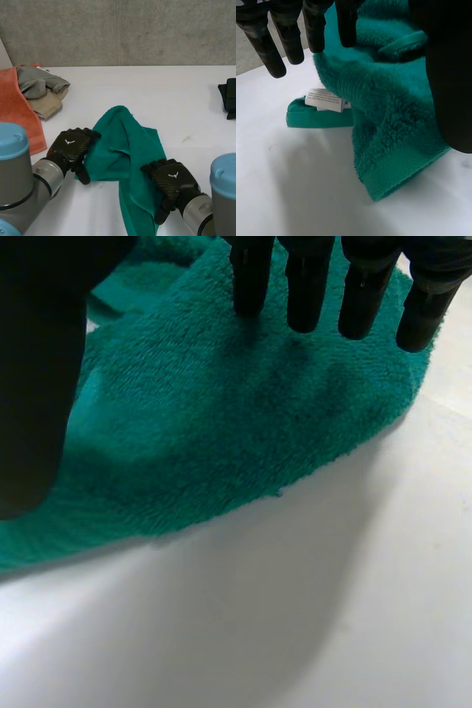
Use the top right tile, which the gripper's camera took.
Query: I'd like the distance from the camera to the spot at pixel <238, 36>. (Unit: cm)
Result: Approx. 59.1 cm
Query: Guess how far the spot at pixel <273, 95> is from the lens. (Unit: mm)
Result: Approx. 361 mm
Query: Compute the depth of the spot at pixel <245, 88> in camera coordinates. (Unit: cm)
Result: Approx. 44.6 cm
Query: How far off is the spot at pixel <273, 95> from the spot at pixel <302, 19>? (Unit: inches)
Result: Approx. 17.0 in
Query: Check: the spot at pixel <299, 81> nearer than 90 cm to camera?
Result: Yes
